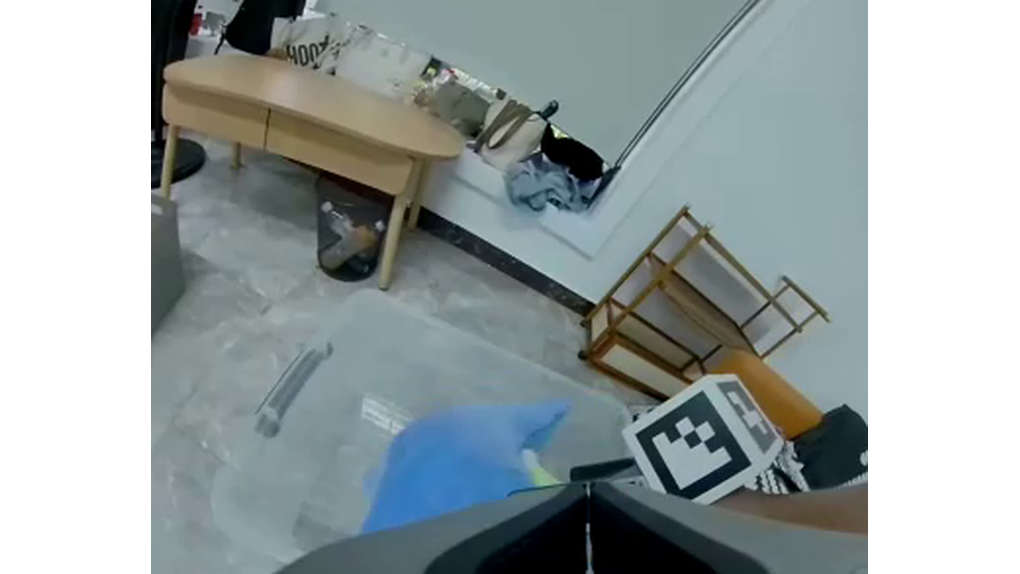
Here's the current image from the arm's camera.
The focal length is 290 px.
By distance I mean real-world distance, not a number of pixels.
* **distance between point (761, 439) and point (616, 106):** 1305 mm
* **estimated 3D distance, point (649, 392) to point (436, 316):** 931 mm
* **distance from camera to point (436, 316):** 1024 mm
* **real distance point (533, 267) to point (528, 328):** 309 mm
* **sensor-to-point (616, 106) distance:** 1090 mm
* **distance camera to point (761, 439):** 113 mm
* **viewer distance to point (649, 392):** 1143 mm
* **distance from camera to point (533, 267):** 1356 mm
